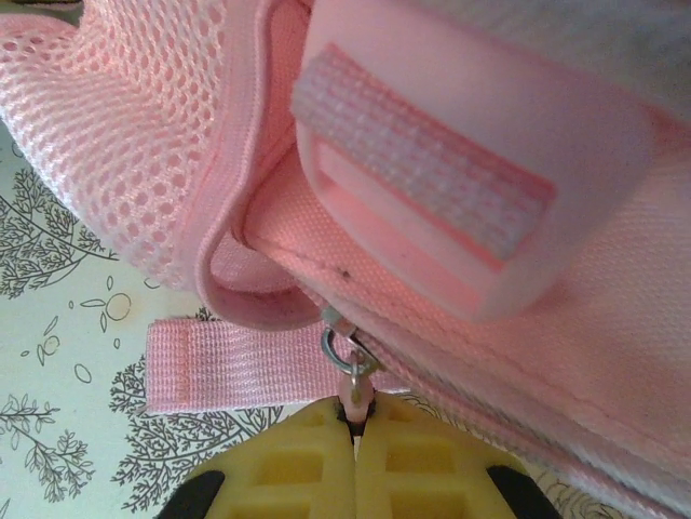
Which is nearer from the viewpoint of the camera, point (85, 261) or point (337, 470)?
point (337, 470)

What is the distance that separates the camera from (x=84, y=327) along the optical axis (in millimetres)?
135

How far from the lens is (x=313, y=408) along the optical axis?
0.279 ft

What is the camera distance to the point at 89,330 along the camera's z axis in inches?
5.29

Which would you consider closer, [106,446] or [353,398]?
[353,398]

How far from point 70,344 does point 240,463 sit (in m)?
0.101

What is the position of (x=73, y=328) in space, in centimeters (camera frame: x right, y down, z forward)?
(-8.9, 2.2, 13.6)

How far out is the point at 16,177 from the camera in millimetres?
162

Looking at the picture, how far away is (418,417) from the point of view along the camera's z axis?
0.079 m

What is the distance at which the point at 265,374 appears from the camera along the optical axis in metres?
0.117

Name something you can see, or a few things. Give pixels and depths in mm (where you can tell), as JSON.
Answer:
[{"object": "mesh pocket", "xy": [130, 141]}, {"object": "student bag", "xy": [605, 325]}, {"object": "pink plastic buckle", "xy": [432, 262]}, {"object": "worktop", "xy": [54, 325], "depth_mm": 138}]

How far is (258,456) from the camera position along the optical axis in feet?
0.222

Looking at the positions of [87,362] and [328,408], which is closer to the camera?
[328,408]

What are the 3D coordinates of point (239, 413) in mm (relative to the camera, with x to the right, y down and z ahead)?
(-30, 43, 116)

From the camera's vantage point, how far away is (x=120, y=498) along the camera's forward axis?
116 millimetres
